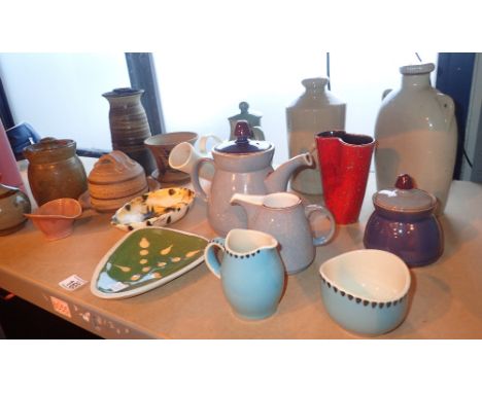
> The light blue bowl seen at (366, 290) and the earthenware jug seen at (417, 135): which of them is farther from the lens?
The earthenware jug
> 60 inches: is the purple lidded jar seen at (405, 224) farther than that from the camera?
No
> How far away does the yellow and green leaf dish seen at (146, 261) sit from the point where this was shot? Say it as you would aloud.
Thirty-two inches
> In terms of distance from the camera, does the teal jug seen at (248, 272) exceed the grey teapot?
No
